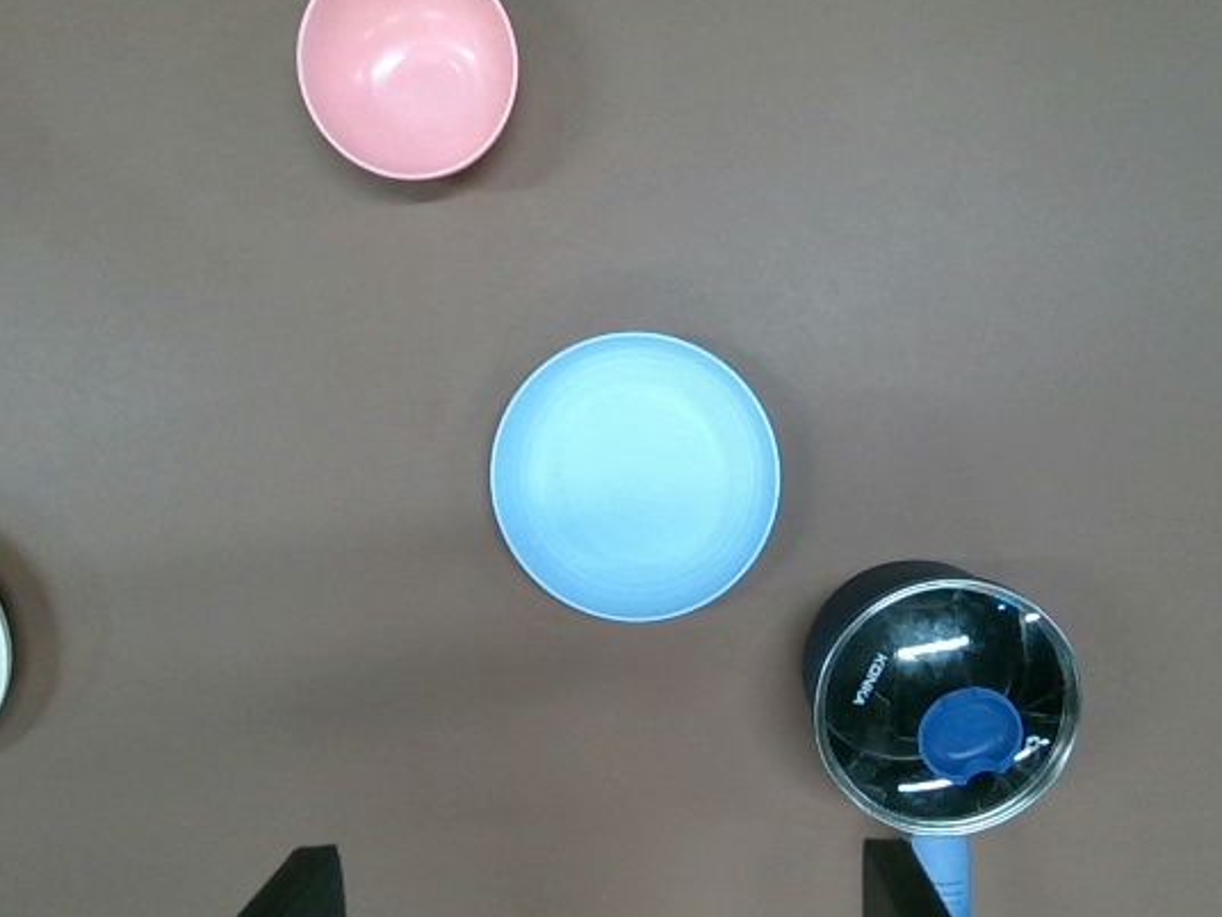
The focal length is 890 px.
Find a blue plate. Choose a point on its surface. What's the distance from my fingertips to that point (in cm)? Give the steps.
Where the fingertips would meet: at (604, 858), depth ≈ 16.4 cm
Blue plate: at (634, 475), depth ≈ 62.5 cm
Forward = object depth - fingertip depth = 62.5 - 16.4 = 46.1 cm
Right of the fingertips ≈ -0.9 cm
Down from the fingertips ≈ -10.3 cm
Total distance = sqrt(forward^2 + right^2 + down^2) = sqrt(46.1^2 + (-0.9)^2 + (-10.3)^2) = 47.2 cm
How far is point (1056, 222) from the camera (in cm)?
59.3
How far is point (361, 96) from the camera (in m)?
0.571
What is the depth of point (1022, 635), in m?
0.546
